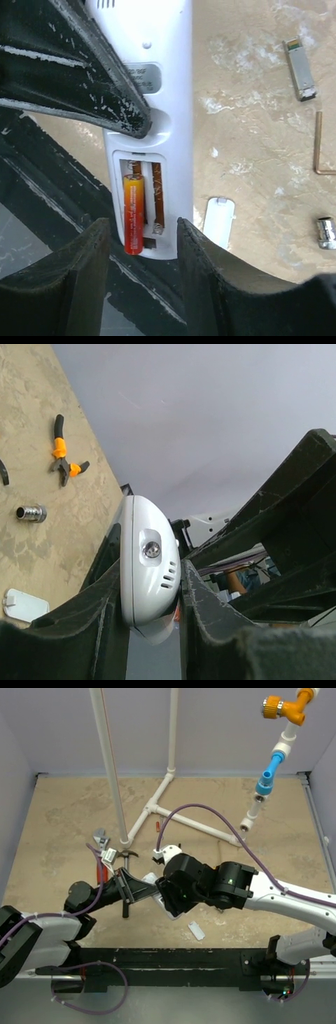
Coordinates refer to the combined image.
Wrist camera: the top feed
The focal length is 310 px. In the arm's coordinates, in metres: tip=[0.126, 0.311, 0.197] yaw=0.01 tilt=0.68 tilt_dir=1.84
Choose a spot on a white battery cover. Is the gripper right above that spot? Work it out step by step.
White battery cover: pixel (219, 220)
Going straight down, the gripper lands at: (147, 217)
Error right in the image: about 0.045 m
Error up in the image: about -0.053 m
Image right, in the arm's axes = (cos(yaw), sin(yaw)) = (cos(0.01), sin(0.01)) = (1.000, 0.010)
Image up, in the arm's axes = (-sin(yaw), cos(yaw)) = (-0.010, 1.000)
Move = error right * image right + error up * image up = 0.045 * (1.000, 0.010) + (-0.053) * (-0.010, 1.000) = (0.046, -0.053) m
Goal = tip + move = (0.126, 0.311) + (0.046, -0.053) = (0.172, 0.258) m
Distance to move = sqrt(0.046^2 + (-0.053)^2) = 0.070 m
Lined up (within 0.02 m)? 0.070 >= 0.02, so no
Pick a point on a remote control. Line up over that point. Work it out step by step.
Remote control: pixel (154, 42)
Going straight down, the gripper lands at: (147, 217)
Error right in the image: about 0.010 m
Error up in the image: about 0.080 m
Image right, in the arm's axes = (cos(yaw), sin(yaw)) = (cos(0.01), sin(0.01)) = (1.000, 0.010)
Image up, in the arm's axes = (-sin(yaw), cos(yaw)) = (-0.010, 1.000)
Move = error right * image right + error up * image up = 0.010 * (1.000, 0.010) + 0.080 * (-0.010, 1.000) = (0.009, 0.080) m
Goal = tip + move = (0.126, 0.311) + (0.009, 0.080) = (0.135, 0.391) m
Distance to move = sqrt(0.009^2 + 0.080^2) = 0.081 m
Lined up before the move (within 0.02 m)? 0.081 >= 0.02, so no
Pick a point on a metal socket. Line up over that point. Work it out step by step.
Metal socket: pixel (328, 234)
Going straight down, the gripper lands at: (147, 217)
Error right in the image: about 0.148 m
Error up in the image: about -0.056 m
Image right, in the arm's axes = (cos(yaw), sin(yaw)) = (cos(0.01), sin(0.01)) = (1.000, 0.010)
Image up, in the arm's axes = (-sin(yaw), cos(yaw)) = (-0.010, 1.000)
Move = error right * image right + error up * image up = 0.148 * (1.000, 0.010) + (-0.056) * (-0.010, 1.000) = (0.149, -0.055) m
Goal = tip + move = (0.126, 0.311) + (0.149, -0.055) = (0.275, 0.256) m
Distance to move = sqrt(0.149^2 + (-0.055)^2) = 0.159 m
Lined up before the move (within 0.02 m)? 0.159 >= 0.02, so no
